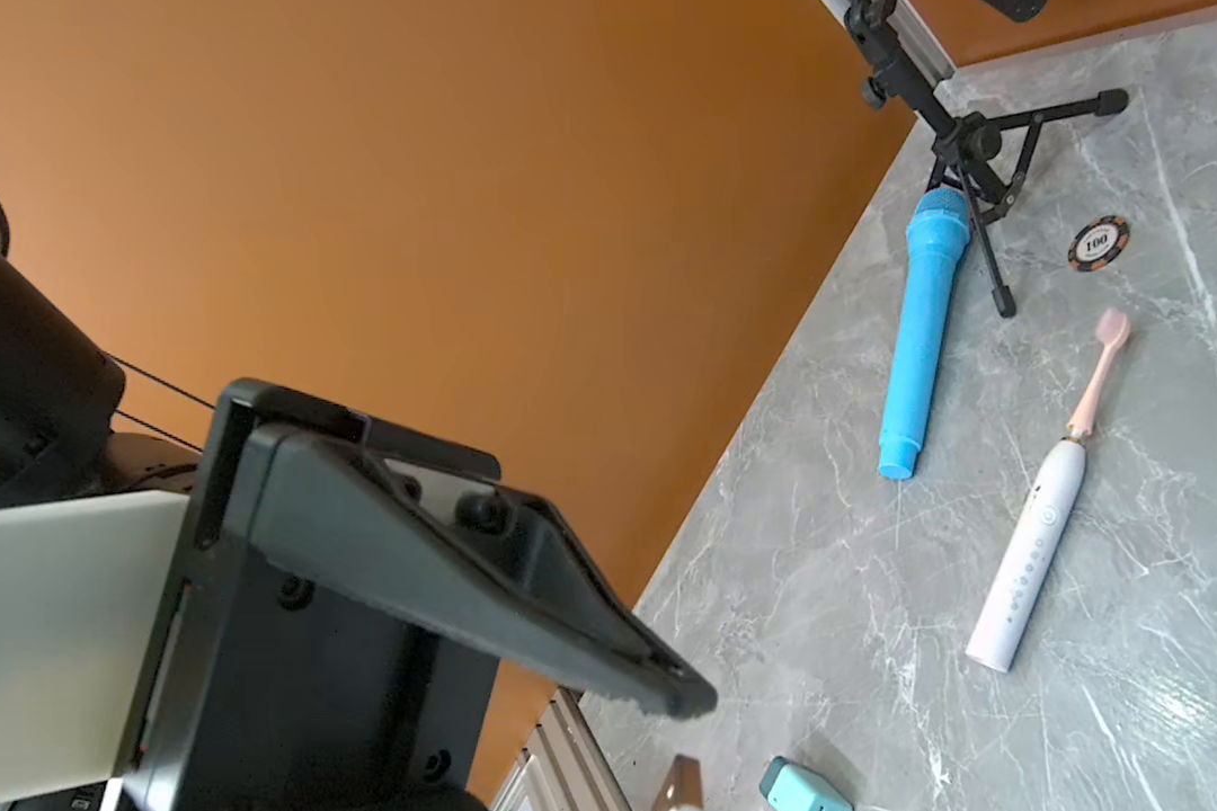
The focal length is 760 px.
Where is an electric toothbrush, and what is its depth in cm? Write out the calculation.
Position in the image: (1041, 524)
Edges: (985, 665), (1124, 314)
Apparent size = √((1124 − 985)² + (665 − 314)²) = 378 px
Real size ≈ 21.7 cm
Depth = focal length × real size / apparent size = 760 × 21.7 / 378 = 43.6 cm
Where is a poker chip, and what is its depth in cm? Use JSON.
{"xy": [1102, 237], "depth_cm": 51.9}
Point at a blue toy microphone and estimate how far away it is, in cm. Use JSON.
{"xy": [936, 232], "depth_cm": 59.5}
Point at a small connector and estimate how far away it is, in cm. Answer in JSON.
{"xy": [801, 795], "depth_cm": 47.0}
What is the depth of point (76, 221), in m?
0.56
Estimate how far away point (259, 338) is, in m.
0.63
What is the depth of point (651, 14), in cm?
68.3
